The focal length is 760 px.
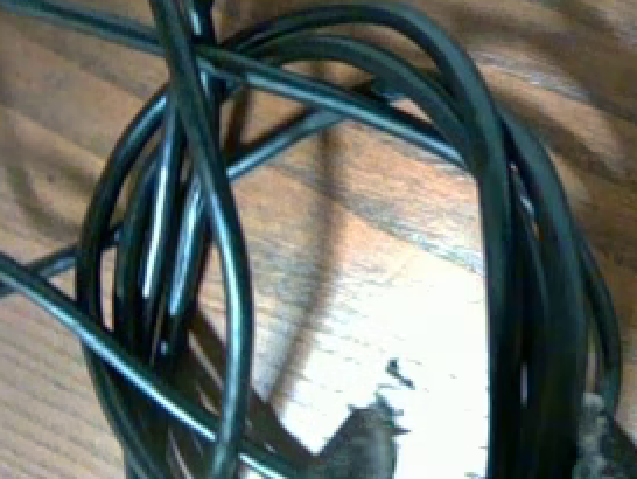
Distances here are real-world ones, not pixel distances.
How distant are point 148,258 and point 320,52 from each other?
0.172ft

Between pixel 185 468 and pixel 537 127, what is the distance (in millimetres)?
96

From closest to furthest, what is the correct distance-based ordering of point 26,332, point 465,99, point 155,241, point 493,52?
point 465,99 → point 493,52 → point 155,241 → point 26,332

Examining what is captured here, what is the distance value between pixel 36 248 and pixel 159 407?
0.048 metres

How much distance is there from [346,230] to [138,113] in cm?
4.7

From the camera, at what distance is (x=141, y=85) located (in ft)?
0.540

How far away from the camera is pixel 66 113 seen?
17.3 cm

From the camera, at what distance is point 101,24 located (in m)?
0.165

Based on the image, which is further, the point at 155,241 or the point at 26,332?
the point at 26,332

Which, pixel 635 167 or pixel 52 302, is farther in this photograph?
pixel 52 302

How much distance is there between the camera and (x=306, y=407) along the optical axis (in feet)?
0.497

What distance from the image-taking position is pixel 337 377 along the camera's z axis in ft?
0.487

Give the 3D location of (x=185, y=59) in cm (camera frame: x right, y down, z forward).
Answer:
(-2.3, -3.2, 14.1)

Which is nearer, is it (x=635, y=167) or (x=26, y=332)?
(x=635, y=167)

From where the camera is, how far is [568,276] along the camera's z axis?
93 mm

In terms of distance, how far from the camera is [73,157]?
0.172 m

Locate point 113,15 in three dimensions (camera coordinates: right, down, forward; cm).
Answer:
(-4.1, -4.7, 16.5)

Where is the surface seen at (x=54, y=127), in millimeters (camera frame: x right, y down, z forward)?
(-55, -24, 174)

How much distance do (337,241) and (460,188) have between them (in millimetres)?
26

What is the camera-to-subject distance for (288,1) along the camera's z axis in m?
0.150

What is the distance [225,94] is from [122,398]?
62mm

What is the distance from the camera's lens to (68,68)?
0.172 meters

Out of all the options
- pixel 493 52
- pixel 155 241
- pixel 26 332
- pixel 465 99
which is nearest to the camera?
pixel 465 99
